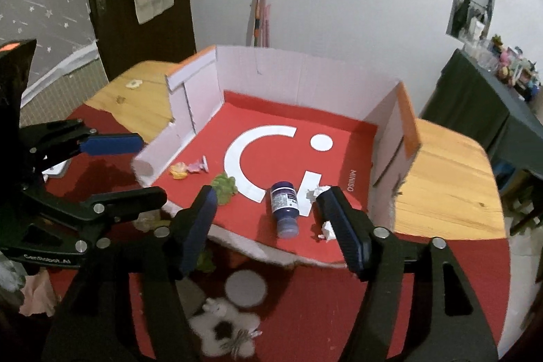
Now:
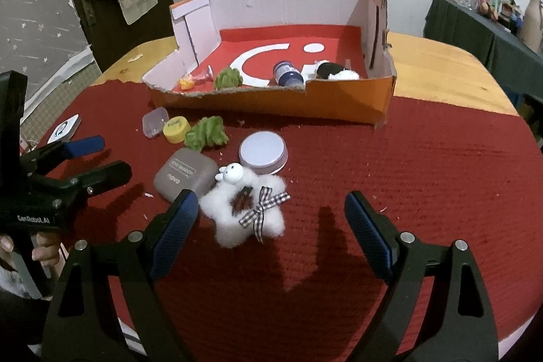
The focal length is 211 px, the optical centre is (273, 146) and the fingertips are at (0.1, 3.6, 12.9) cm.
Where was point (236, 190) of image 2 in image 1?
[219, 321]
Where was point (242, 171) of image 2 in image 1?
[226, 307]
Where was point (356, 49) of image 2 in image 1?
[366, 152]
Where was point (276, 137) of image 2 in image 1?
[260, 282]
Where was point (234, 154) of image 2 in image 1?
[220, 288]
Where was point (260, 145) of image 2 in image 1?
[245, 286]
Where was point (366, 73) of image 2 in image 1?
[368, 196]
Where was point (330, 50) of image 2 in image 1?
[338, 150]
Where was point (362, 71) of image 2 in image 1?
[365, 190]
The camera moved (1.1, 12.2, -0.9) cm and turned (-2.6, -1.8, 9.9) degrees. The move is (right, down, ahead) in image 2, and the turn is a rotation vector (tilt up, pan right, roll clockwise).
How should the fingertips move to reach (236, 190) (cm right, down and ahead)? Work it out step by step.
Match in image 1: (219, 321)
Lens distortion: too large to triangulate
Depth by eye ≈ 14.9 cm
Right of the camera = (x - centre x) · depth / focal length = (236 - 273) · 14.9 / 211 = -2.6 cm
Down from the camera = (y - centre y) · depth / focal length = (190 - 146) · 14.9 / 211 = 3.1 cm
From the fingertips = (right, down, depth) - fingertips = (-2.6, 3.1, 14.9) - (0.1, 3.6, 12.9) = (-2.7, -0.5, 2.0) cm
Is that point where the fingertips would close? no
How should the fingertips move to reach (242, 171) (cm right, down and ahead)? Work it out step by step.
Match in image 1: (226, 307)
Lens distortion: too large to triangulate
Depth by eye ≈ 15.5 cm
Right of the camera = (x - centre x) · depth / focal length = (242 - 273) · 15.5 / 211 = -2.3 cm
Down from the camera = (y - centre y) · depth / focal length = (171 - 146) · 15.5 / 211 = 1.8 cm
From the fingertips = (right, down, depth) - fingertips = (-2.3, 1.8, 15.5) - (0.1, 3.6, 12.9) = (-2.4, -1.8, 2.6) cm
Is that point where the fingertips would close? no
